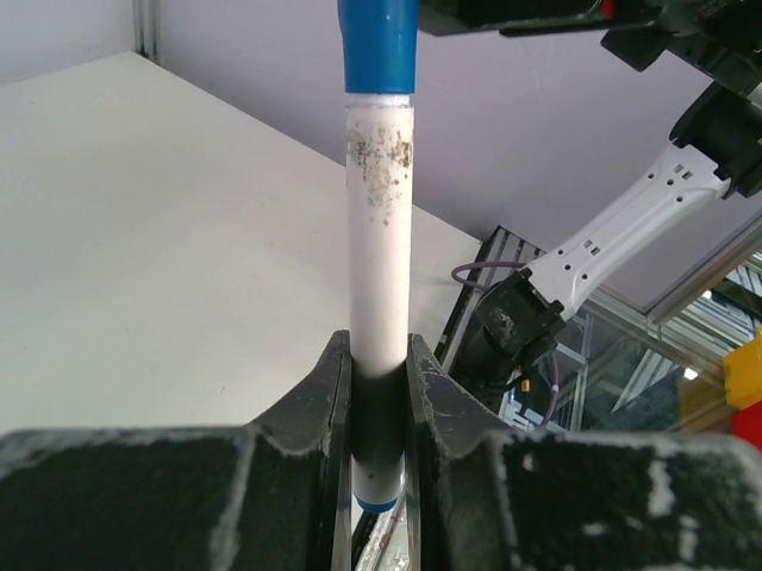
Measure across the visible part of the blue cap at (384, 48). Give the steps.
Real size ≈ 1.4 cm
Endpoints: (343, 48), (416, 48)
Size in pixels = 416 - 343 = 73 px
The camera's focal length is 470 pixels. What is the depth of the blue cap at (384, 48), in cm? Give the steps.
Distance = focal length * real size / size in pixels = 470 * 1.4 / 73 = 9.0 cm
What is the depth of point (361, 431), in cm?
12.2
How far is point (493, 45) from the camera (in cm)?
64.2
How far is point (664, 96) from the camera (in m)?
0.604
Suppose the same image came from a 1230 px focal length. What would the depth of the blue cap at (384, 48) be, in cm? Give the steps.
Distance = focal length * real size / size in pixels = 1230 * 1.4 / 73 = 23.6 cm
